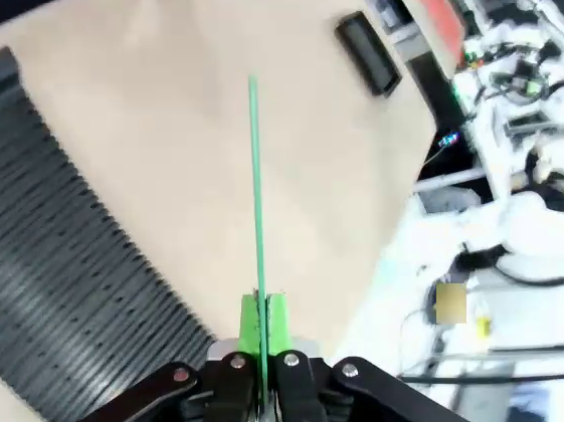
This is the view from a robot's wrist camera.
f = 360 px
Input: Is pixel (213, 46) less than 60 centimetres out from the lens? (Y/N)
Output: Y
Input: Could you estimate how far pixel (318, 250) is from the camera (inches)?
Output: 20.6 inches
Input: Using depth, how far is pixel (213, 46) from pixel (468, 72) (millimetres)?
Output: 1795 millimetres
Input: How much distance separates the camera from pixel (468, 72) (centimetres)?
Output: 174.0 centimetres
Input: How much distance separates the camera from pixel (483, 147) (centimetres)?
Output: 172.3 centimetres
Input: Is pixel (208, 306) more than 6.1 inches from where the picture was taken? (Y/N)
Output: Y
